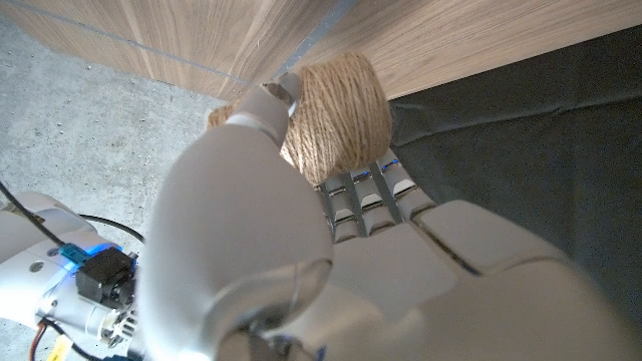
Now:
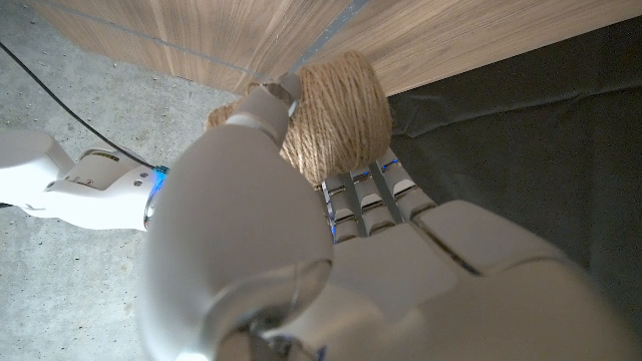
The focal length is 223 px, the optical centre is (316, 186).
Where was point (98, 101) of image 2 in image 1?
[70, 105]
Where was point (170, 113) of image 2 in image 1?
[149, 118]
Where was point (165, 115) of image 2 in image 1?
[143, 120]
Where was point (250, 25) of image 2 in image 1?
[229, 30]
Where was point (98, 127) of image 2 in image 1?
[69, 133]
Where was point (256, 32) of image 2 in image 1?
[236, 37]
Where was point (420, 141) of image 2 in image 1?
[406, 150]
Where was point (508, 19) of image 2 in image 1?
[489, 31]
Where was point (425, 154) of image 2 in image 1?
[411, 164]
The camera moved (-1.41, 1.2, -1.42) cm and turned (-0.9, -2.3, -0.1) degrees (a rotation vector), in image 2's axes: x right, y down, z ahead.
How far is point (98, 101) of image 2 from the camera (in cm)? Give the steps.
In image 1: (70, 105)
Lens distortion: small, but non-square pixels can throw off triangulation
Estimated depth ≈ 61.9 cm
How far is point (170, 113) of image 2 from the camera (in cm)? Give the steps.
In image 1: (149, 118)
Lens distortion: small
Corrected for the turn = (149, 118) rotated by (0.9, 2.3, 0.1) degrees = (162, 116)
Disparity in x = 162 - 170 = -8 px, too small to triangulate
Estimated depth ≈ 70.0 cm
